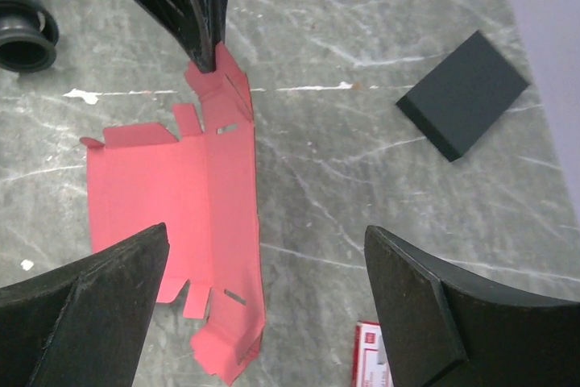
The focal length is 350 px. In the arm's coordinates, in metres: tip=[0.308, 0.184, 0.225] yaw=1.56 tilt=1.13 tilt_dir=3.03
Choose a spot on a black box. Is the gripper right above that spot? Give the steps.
Black box: pixel (464, 94)
Going straight down, the gripper lands at: (246, 252)
Error right in the image: about 0.274 m
Error up in the image: about 0.203 m
Image right, in the arm's axes = (cos(yaw), sin(yaw)) = (cos(1.56), sin(1.56)) = (0.011, 1.000)
Image up, in the arm's axes = (-sin(yaw), cos(yaw)) = (-1.000, 0.011)
Move = error right * image right + error up * image up = 0.274 * (0.011, 1.000) + 0.203 * (-1.000, 0.011) = (-0.200, 0.276) m
Goal = tip + move = (0.308, 0.184) + (-0.200, 0.276) = (0.108, 0.460) m
Distance to move = sqrt((-0.200)^2 + 0.276^2) = 0.341 m
Lined up (within 0.02 m)? 0.341 >= 0.02, so no
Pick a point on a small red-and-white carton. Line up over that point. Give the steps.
Small red-and-white carton: pixel (371, 367)
Going straight down, the gripper lands at: (246, 252)
Error right in the image: about 0.137 m
Error up in the image: about -0.102 m
Image right, in the arm's axes = (cos(yaw), sin(yaw)) = (cos(1.56), sin(1.56)) = (0.011, 1.000)
Image up, in the arm's axes = (-sin(yaw), cos(yaw)) = (-1.000, 0.011)
Move = error right * image right + error up * image up = 0.137 * (0.011, 1.000) + (-0.102) * (-1.000, 0.011) = (0.104, 0.136) m
Goal = tip + move = (0.308, 0.184) + (0.104, 0.136) = (0.412, 0.320) m
Distance to move = sqrt(0.104^2 + 0.136^2) = 0.171 m
Already lined up (within 0.02 m)? 0.171 >= 0.02, so no
